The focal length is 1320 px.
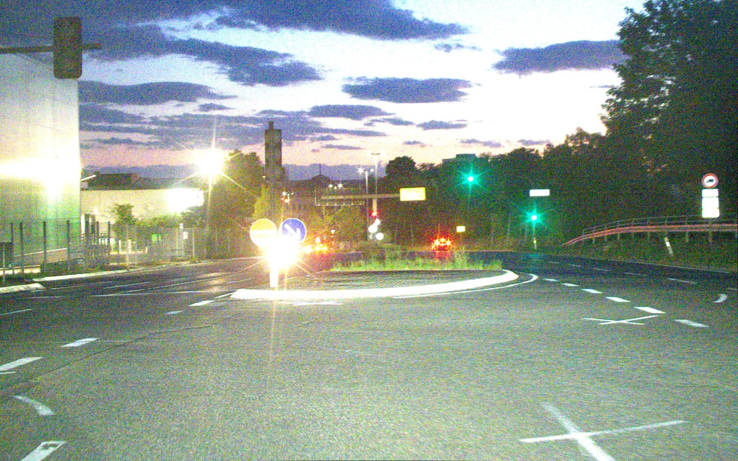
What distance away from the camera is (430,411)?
11.0 metres

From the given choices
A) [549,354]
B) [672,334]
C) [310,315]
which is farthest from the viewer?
[310,315]

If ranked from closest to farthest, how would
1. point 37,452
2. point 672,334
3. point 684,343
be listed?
point 37,452 < point 684,343 < point 672,334

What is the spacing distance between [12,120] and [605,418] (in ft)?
214

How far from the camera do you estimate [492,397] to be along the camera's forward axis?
11.9 metres

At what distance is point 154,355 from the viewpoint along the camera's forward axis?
1574 cm

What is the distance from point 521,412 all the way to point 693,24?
57550 mm

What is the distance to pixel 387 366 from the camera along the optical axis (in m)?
14.5

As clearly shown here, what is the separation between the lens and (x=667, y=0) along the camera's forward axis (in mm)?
73883

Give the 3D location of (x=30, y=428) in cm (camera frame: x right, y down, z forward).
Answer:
(-254, 152, 994)

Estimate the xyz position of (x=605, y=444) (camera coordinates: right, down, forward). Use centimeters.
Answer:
(171, 155, 939)

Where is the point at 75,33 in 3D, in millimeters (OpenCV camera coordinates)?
(-6474, -4269, 29341)

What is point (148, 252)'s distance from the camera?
234ft

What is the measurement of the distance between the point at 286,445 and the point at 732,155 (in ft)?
197

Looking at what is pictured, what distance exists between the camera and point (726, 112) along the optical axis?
2455 inches

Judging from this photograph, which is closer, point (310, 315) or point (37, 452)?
point (37, 452)

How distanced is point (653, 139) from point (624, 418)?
6187cm

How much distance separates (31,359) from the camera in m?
15.5

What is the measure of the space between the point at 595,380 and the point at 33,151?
66.7 metres

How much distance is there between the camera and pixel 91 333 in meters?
19.3

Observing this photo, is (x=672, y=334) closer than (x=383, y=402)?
No

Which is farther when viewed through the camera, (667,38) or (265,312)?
(667,38)

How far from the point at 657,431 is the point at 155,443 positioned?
372 cm
